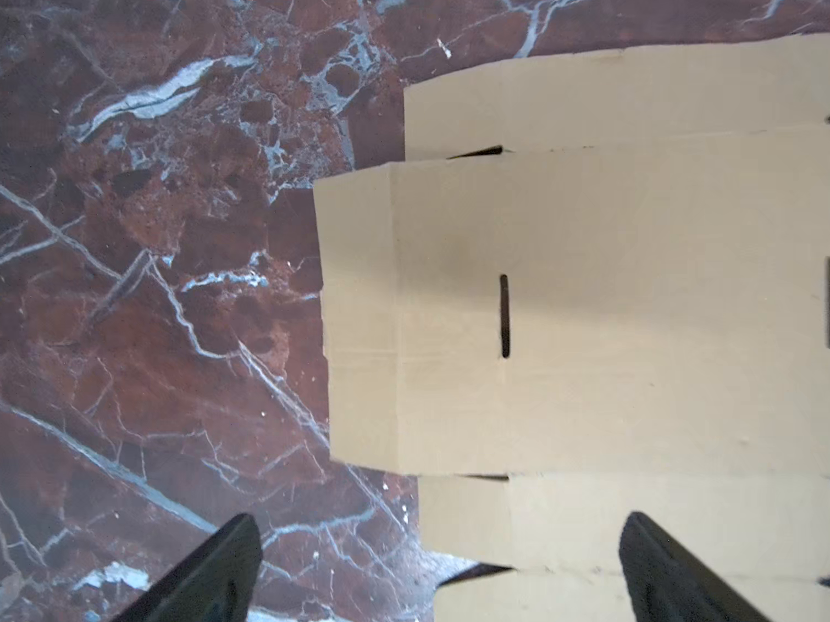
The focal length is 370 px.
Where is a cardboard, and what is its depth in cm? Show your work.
Position in the image: (597, 98)
Edge pixels: (655, 46), (663, 136)
Size in pixels = sqrt((663 - 655)**2 + (136 - 46)**2) = 90 px
True size ~ 4.4 cm
Distance from the camera = focal length * true size / size in pixels = 370 * 4.4 / 90 = 18.1 cm
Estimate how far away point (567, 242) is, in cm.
19.8
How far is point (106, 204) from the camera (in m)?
0.23
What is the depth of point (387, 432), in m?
0.21
